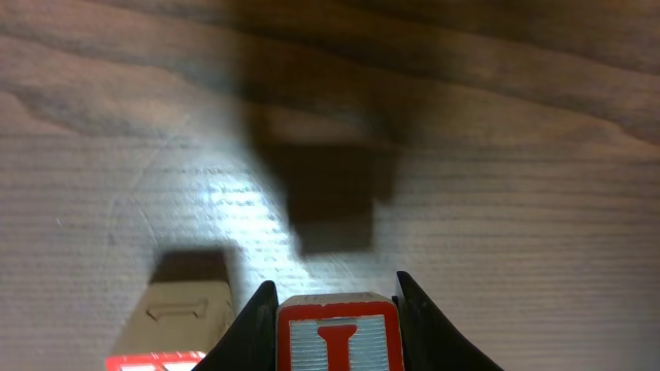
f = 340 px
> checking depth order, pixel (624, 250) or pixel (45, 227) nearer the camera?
Pixel (45, 227)
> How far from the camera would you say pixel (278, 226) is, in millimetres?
113 millimetres
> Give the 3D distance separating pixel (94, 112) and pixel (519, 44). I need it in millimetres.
122 millimetres
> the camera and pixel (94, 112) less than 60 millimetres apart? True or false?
False
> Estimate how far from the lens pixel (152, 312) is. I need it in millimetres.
107 millimetres
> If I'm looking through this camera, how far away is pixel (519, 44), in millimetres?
94 millimetres
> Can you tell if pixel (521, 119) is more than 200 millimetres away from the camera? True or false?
False
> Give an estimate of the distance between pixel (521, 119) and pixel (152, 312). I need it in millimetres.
132 millimetres
